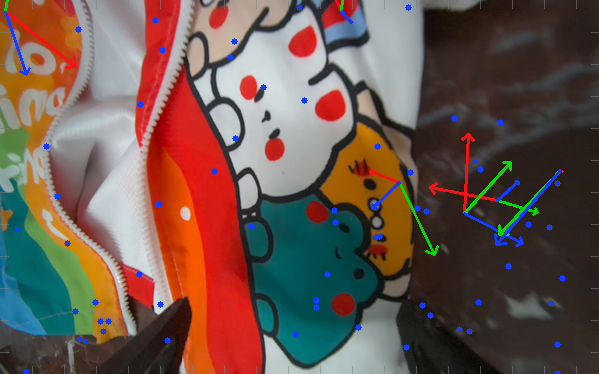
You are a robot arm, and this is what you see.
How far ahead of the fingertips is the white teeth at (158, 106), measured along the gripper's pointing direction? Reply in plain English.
7.4 cm.

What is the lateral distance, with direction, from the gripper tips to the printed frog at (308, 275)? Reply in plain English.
My estimate is 0.9 cm right.

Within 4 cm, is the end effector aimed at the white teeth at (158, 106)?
no

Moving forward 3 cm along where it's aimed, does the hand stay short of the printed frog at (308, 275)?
no

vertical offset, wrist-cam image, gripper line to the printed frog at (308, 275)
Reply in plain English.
The printed frog at (308, 275) is 0.6 cm up.

